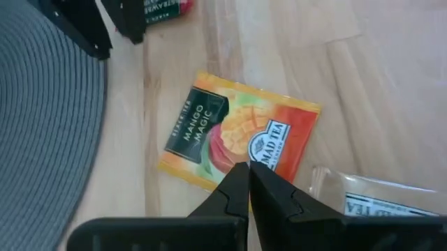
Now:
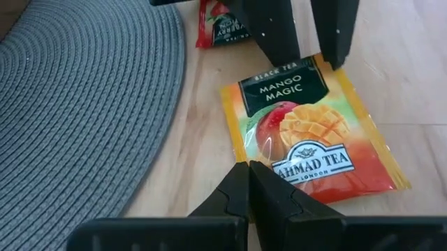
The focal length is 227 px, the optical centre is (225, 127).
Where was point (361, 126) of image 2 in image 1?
[265, 100]
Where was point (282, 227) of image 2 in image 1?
on the gripper
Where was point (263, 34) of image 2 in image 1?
moved
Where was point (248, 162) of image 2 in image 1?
on the gripper
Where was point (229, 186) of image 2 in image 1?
on the gripper
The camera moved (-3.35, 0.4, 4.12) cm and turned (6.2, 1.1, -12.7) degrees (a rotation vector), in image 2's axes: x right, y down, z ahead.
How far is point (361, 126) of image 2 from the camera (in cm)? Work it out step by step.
Same point in image 1: (265, 100)
Lens distortion: small
Without the rotation = (265, 100) rotated by (-6.2, -1.1, 12.7) degrees = (263, 133)
Disparity in x = 263 - 361 = -98 px
Pixels from centre = 263 - 225 = 38 px
Depth = (focal length * move right - pixels from centre * move ahead) / disparity = (227 * (-3.35) - 38 * 4.12) / (-98) = (-760.45 - 156.56) / (-98) = -917.01 / (-98) = 9.4 cm
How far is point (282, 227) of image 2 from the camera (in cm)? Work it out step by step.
Same point in image 1: it moves with the camera, so can't triangulate
Estimated depth ~ 6.2 cm
